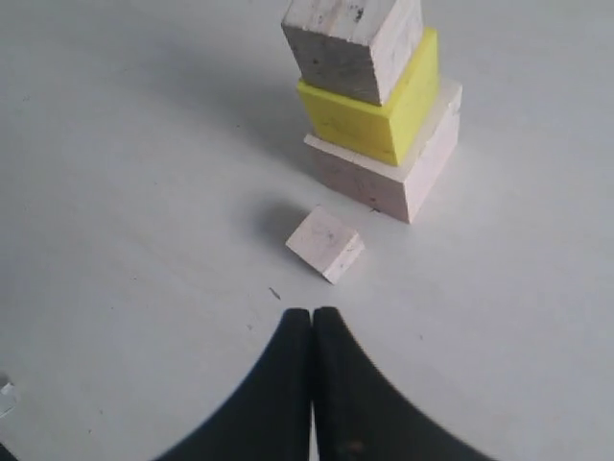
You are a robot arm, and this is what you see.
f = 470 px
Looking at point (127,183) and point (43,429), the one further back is point (127,183).
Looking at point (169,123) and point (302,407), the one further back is point (169,123).
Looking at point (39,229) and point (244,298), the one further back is point (39,229).
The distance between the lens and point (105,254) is 44 cm.
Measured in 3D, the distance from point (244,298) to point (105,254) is 15 cm.
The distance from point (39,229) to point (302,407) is 47 cm.
